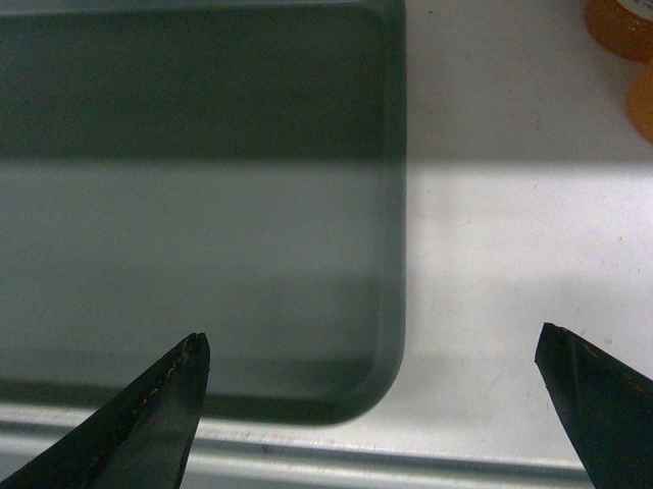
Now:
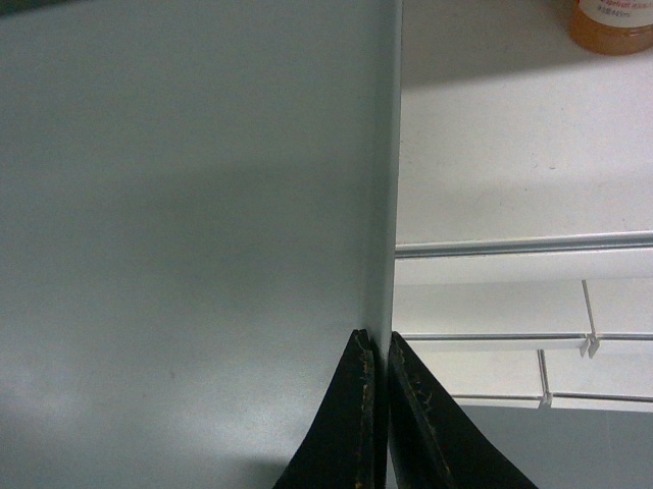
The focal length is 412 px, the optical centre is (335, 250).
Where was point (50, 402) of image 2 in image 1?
out of view
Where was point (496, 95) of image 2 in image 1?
[525, 207]
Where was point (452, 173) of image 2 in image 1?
[452, 347]
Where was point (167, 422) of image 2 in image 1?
out of view
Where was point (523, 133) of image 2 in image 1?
[568, 287]
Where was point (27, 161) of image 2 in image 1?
out of view
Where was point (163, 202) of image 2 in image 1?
out of view
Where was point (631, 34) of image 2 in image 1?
out of view
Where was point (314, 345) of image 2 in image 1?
out of view
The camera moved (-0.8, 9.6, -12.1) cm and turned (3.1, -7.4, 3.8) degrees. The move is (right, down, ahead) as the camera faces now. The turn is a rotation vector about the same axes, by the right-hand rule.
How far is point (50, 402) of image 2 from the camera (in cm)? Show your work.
Match in image 1: out of view, so can't triangulate
Depth ≈ 12.7 cm
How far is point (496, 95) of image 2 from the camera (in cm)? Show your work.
Match in image 1: (525, 207)
Lens distortion: small
Without the rotation = (525, 207) rotated by (-3.1, 7.4, -3.8) degrees = (590, 212)
Disparity in y = 212 − 95 = 117 px
Pixels from centre = 212 − 250 = -38 px
Depth = (focal length × move down − pixels from centre × move ahead) / disparity = (412 × 9.6 − (-38) × (-12.1)) / 117 = (3955.2 − 459.8) / 117 = 3495.4 / 117 = 29.9 cm
